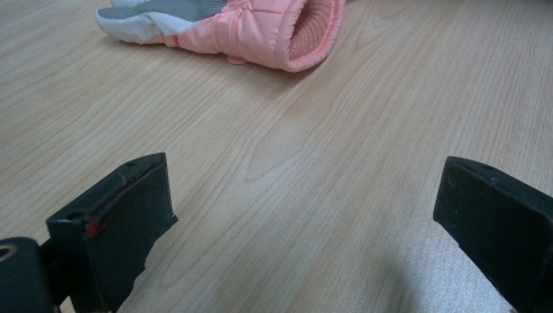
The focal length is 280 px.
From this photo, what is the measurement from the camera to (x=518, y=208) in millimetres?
63

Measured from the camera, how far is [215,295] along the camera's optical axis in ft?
0.363

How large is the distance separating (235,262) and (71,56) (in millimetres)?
233

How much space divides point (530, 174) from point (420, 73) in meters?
0.082

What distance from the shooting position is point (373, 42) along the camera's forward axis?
204 millimetres

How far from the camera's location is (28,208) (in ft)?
0.473

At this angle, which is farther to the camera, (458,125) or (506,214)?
(458,125)

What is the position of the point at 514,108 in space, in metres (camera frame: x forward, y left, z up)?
(0.153, -0.130, 0.026)

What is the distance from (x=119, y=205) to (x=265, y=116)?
0.112 m

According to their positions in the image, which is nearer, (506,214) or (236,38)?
(506,214)

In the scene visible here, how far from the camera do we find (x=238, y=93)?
0.185m

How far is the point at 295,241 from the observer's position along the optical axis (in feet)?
0.397

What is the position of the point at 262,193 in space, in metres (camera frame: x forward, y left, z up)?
(0.137, 0.007, -0.018)

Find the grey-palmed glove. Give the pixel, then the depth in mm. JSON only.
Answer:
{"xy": [228, 22], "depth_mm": 180}

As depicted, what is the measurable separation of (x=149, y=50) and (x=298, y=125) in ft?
0.495

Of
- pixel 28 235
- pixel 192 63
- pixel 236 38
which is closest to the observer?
pixel 28 235

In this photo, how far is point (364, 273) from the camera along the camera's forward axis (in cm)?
11.1

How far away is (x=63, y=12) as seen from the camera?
293 mm
